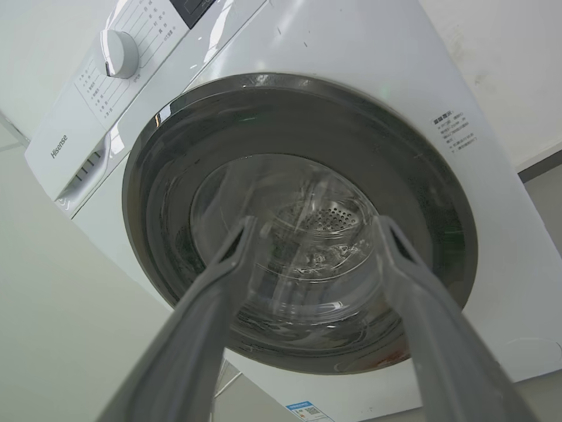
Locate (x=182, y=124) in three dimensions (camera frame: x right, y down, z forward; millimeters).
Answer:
(-115, -102, 353)

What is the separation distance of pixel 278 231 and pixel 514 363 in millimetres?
462

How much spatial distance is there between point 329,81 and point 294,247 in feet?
0.907

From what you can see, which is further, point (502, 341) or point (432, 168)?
point (502, 341)

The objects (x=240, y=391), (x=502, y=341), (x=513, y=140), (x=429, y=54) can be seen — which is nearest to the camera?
(x=429, y=54)

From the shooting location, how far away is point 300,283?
52.7 cm

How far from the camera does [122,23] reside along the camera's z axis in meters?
0.380

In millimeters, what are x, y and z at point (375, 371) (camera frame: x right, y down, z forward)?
(179, 307, 536)

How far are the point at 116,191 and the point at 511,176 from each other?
21.53 inches

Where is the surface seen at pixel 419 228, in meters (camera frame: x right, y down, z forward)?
(0.168, 0.021, 0.337)

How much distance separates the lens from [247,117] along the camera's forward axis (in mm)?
329

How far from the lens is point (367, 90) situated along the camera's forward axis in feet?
1.037

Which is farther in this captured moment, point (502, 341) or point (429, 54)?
point (502, 341)

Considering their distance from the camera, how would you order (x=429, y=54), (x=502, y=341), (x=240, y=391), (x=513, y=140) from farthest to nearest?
1. (x=240, y=391)
2. (x=513, y=140)
3. (x=502, y=341)
4. (x=429, y=54)

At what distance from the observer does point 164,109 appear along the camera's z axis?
353 mm

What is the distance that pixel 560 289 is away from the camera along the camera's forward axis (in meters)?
0.360

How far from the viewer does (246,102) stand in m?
0.318

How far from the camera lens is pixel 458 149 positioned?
1.034ft

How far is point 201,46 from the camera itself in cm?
35.7

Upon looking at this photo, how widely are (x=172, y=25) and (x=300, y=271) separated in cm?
40.4

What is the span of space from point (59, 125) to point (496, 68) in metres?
0.996

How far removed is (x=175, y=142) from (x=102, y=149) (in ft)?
0.503
